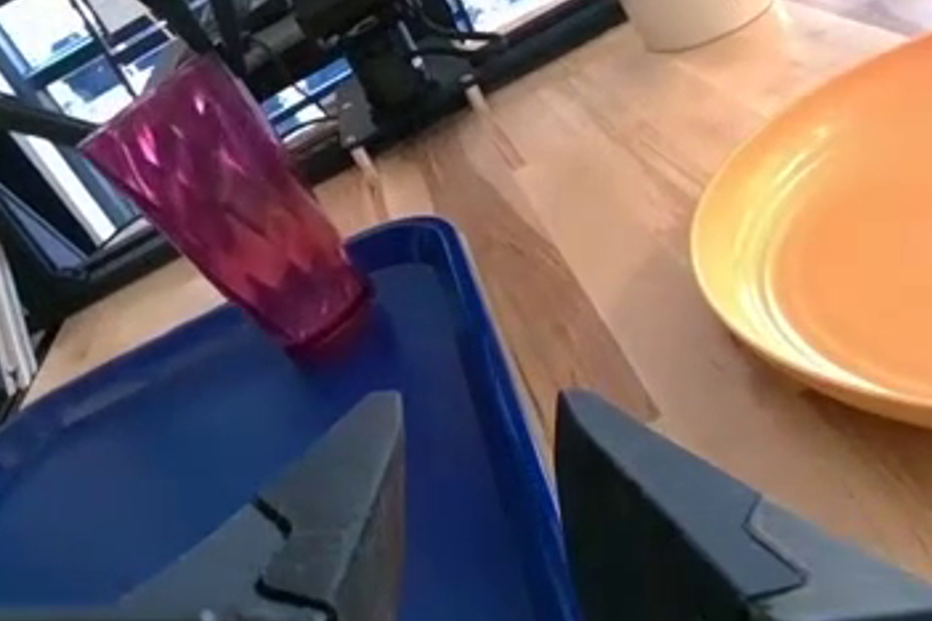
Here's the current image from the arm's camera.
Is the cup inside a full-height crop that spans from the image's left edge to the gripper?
yes
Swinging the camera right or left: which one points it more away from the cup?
right
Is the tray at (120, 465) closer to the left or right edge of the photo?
left
